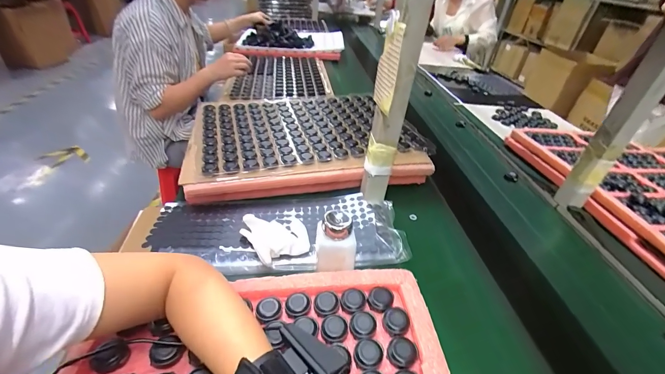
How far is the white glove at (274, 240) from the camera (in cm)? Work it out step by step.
Endpoints: (240, 233), (308, 234)
Real size ~ 11.0 cm
Size in the image = sqrt((308 - 240)**2 + (234 - 233)**2) = 68 px
Focal length ~ 310 px
Distance from the camera = focal length * real size / size in the image = 310 * 11.0 / 68 = 50.1 cm
